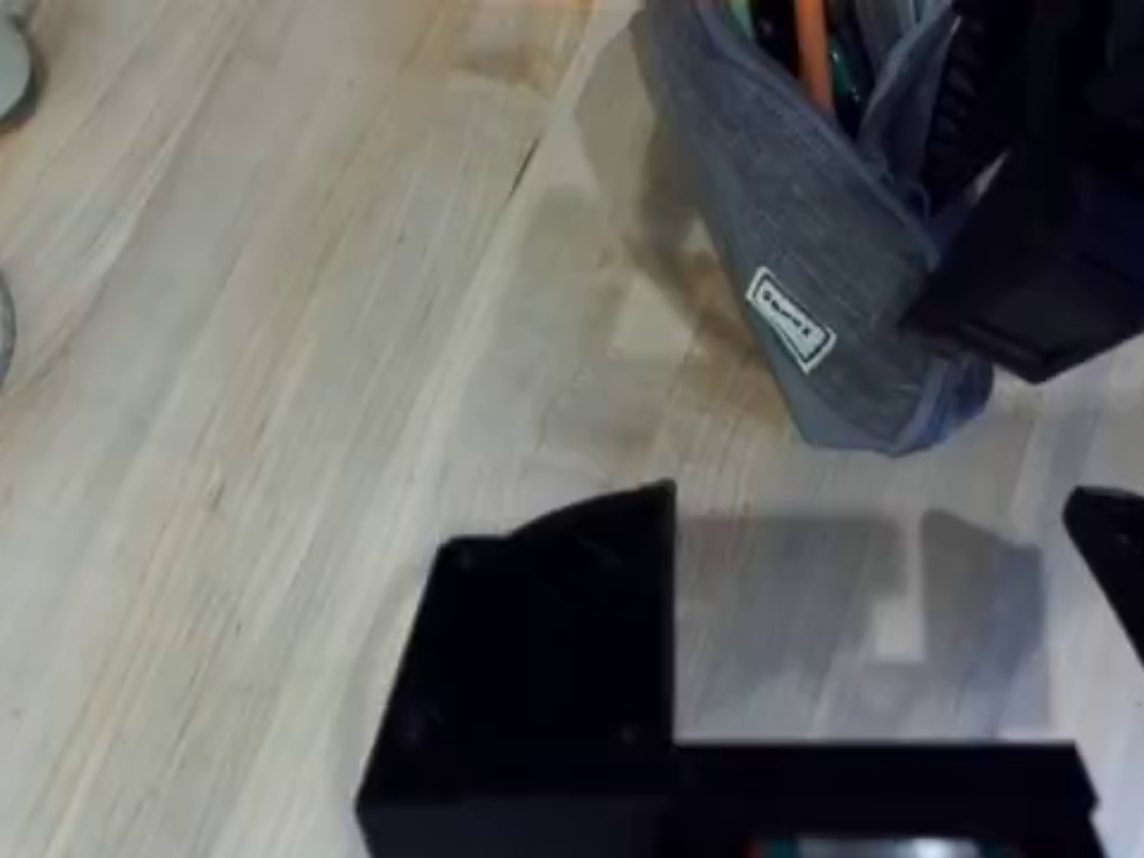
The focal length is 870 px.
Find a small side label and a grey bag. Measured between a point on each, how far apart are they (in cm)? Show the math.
Small side label: at (809, 337), depth ≈ 30.1 cm
Grey bag: at (830, 239), depth ≈ 27.9 cm
Offset across the image ≈ 2.9 cm
Depth offset = 30.1 - 27.9 = 2.2 cm
Distance = √(offset across the image² + depth offset²) = √(2.9² + 2.2²) = 3.6 cm
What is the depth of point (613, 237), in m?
0.35
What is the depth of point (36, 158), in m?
0.36
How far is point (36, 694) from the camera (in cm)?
31.4
